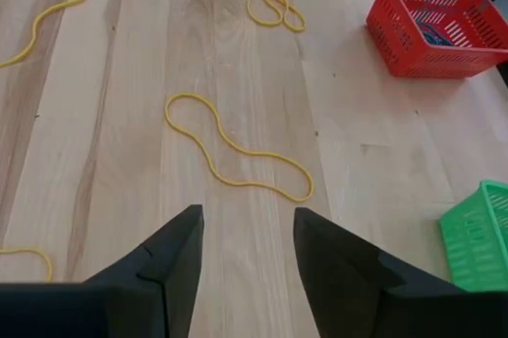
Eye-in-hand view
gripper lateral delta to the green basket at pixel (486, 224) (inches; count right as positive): 7.3
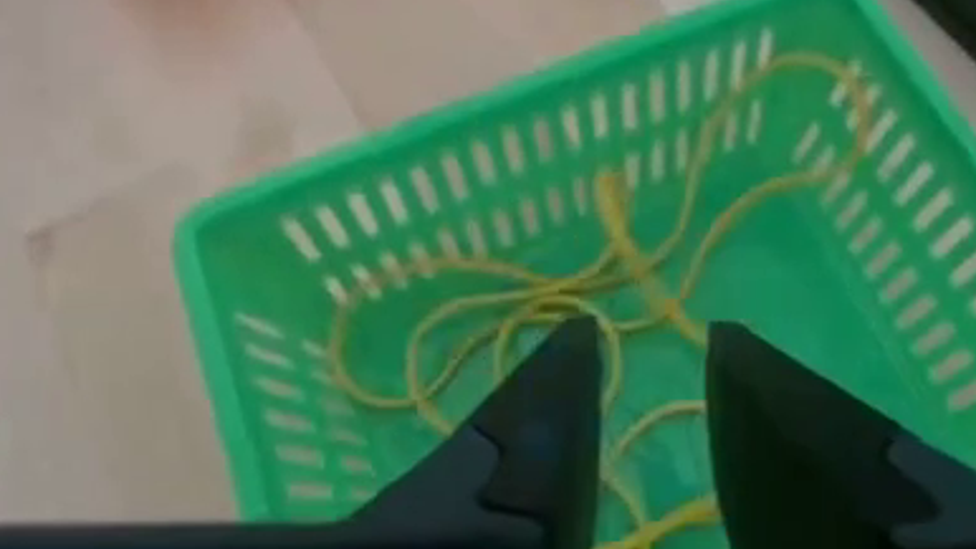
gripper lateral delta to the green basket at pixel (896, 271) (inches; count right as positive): 2.4
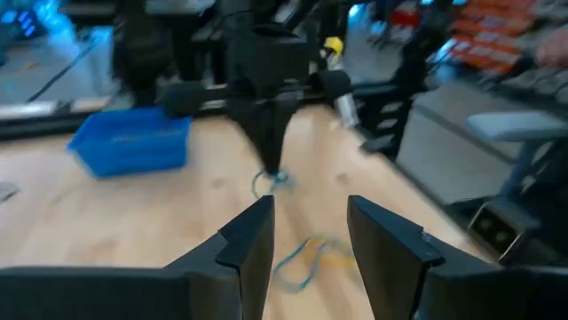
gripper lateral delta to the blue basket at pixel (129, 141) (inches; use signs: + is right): -8.6
